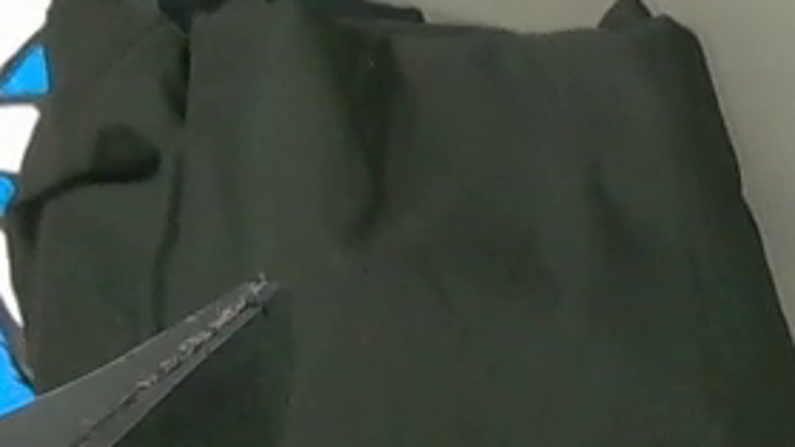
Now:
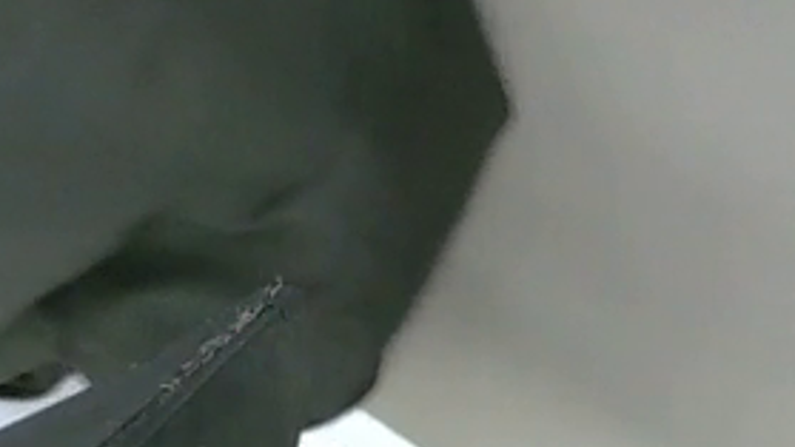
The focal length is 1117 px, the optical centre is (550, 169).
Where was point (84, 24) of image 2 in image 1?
[523, 332]
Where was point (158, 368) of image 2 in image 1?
on the gripper
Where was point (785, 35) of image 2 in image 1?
out of view
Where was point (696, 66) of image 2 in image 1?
out of view
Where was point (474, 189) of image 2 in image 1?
out of view
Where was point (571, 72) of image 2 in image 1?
out of view
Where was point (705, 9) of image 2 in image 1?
out of view
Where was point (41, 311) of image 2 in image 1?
out of view
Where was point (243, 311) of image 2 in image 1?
on the gripper
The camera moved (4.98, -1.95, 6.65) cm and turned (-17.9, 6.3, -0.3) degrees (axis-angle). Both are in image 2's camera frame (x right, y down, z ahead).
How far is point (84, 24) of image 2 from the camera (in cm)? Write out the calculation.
In image 1: (523, 332)
Lens distortion: small
Corrected for the turn = (523, 332) rotated by (17.9, -6.3, 0.3) degrees = (398, -21)
Disparity in x = 398 - 84 = 314 px
Pixels from centre = 398 - 550 = -152 px
Depth = (focal length * move right - pixels from centre * move ahead) / disparity = (1117 * 4.98 - (-152) * 6.65) / 314 = (5562.66 - (-1010.8)) / 314 = 6573.46 / 314 = 20.9 cm
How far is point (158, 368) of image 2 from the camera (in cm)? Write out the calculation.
In image 1: it moves with the camera, so can't triangulate
Depth by eye ≈ 11.2 cm
